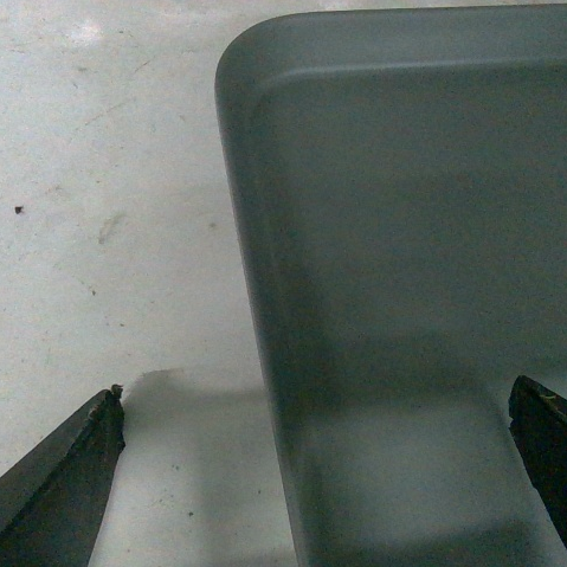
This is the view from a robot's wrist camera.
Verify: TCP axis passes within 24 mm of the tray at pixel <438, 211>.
Nope.
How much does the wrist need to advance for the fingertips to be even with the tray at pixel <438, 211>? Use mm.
56 mm.
